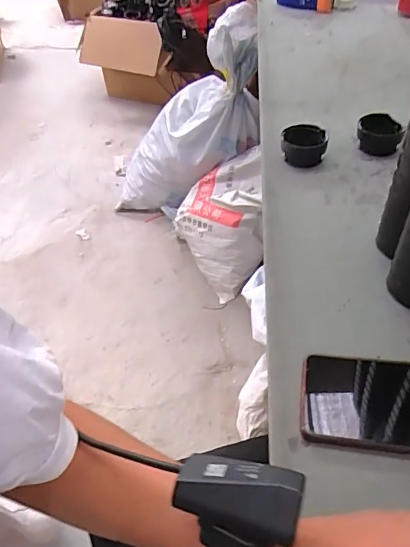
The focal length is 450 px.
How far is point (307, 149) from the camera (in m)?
0.602
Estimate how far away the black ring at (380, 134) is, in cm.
62.6
